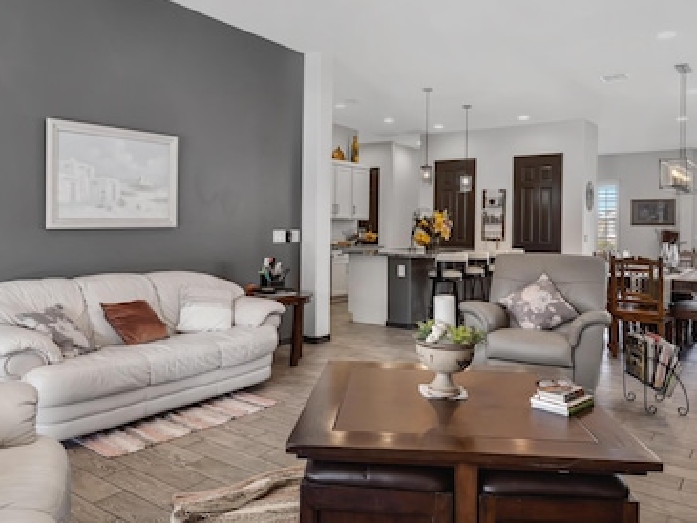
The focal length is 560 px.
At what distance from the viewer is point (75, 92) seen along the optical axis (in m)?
3.99

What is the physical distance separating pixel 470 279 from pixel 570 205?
2.50m

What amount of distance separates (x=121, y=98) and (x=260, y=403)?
2.56m

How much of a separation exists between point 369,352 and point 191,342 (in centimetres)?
211

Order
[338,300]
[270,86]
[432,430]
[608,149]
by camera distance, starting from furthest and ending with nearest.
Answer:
[608,149] > [338,300] > [270,86] > [432,430]

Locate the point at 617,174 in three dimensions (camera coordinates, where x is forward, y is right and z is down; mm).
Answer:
(12198, 5821, -1905)

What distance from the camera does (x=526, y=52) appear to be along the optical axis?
548cm

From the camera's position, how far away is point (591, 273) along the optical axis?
423 cm

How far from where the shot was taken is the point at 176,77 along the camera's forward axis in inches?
184

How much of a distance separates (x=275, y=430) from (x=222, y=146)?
2.73 metres

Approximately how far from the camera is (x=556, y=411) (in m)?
2.06

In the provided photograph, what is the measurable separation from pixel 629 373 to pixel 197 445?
2.96m

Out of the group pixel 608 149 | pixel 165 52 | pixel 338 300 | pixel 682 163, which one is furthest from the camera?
pixel 608 149

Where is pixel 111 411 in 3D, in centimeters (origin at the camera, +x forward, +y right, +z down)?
(331, -139, 87)

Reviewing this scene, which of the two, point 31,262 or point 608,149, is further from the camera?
point 608,149

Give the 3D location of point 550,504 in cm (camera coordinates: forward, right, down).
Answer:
(166, 58, 69)

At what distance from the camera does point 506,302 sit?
4303 mm

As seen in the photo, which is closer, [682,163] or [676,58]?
[676,58]

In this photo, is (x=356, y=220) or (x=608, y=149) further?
(x=608, y=149)

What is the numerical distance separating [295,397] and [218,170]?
7.17 ft

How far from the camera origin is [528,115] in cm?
843

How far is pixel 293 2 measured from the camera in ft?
14.5

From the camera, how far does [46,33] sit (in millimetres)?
3805
